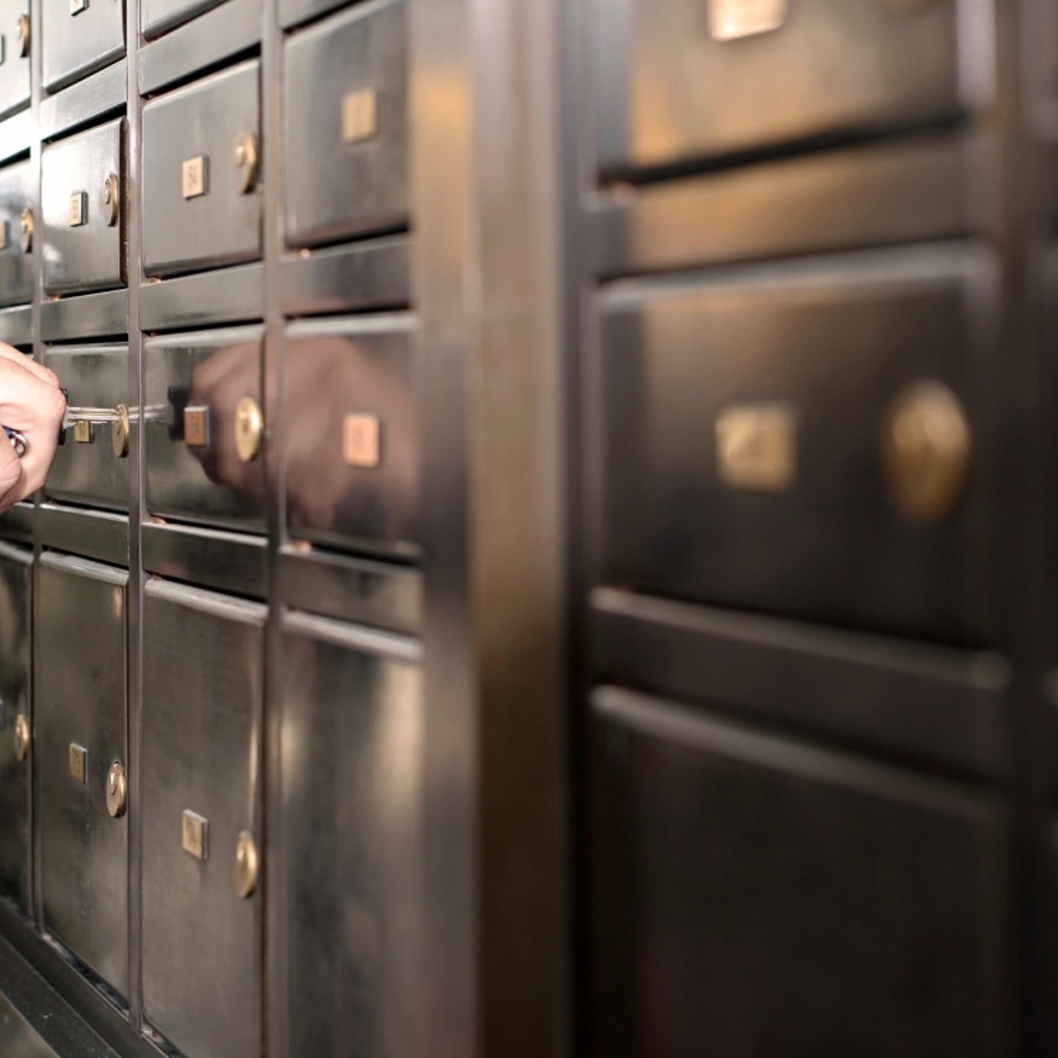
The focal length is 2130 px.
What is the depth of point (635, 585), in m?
0.513
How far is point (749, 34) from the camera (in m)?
0.481
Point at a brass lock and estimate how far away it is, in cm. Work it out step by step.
Pixel: (926, 450)
Opposite edges: (926, 523), (927, 380)
Span in pixels = sqrt((927 - 926)^2 + (523 - 380)^2) = 143 px
Real span ≈ 3.0 cm
Depth = focal length * real span / span in pixels = 2130 * 3.0 / 143 = 44.7 cm
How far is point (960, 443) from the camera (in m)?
0.447
